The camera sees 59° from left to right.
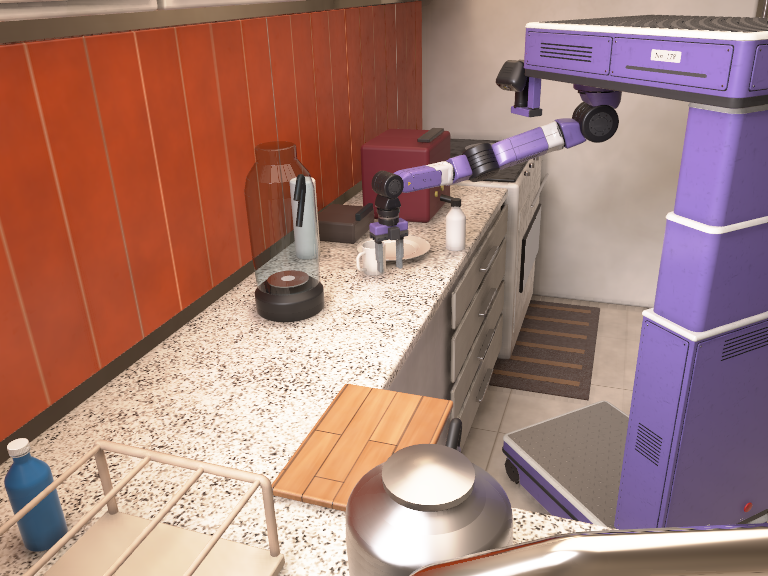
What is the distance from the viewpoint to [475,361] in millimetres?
2716

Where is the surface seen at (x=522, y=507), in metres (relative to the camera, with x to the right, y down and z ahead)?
(0.507, 0.803, 2.469)

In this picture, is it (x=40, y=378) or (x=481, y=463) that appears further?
(x=481, y=463)

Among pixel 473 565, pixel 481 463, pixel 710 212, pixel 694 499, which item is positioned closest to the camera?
pixel 473 565

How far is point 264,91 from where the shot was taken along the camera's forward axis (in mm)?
2139

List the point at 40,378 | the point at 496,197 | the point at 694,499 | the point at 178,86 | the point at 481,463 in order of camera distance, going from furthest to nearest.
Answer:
the point at 496,197
the point at 481,463
the point at 694,499
the point at 178,86
the point at 40,378

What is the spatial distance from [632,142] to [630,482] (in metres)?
2.189

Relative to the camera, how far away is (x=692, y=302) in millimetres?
1637

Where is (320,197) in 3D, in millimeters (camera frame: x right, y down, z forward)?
(-248, -353, 2630)

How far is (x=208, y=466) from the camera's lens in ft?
3.478

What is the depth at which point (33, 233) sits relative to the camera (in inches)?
53.00

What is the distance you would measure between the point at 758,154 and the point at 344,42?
1.680 meters

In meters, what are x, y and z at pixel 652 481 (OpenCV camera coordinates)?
(0.745, 0.537, 1.872)

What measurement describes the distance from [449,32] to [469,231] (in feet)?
5.319

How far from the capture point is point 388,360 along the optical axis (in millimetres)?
1691

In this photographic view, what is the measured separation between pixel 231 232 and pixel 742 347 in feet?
4.771

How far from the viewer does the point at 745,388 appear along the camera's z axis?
181.1 cm

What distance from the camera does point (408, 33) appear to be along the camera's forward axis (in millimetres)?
3431

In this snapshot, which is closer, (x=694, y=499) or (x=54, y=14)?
(x=54, y=14)

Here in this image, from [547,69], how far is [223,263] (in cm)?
109.8

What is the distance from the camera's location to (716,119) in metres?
1.488

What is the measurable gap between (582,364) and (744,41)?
7.177 feet

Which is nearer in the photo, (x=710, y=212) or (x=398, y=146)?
(x=710, y=212)
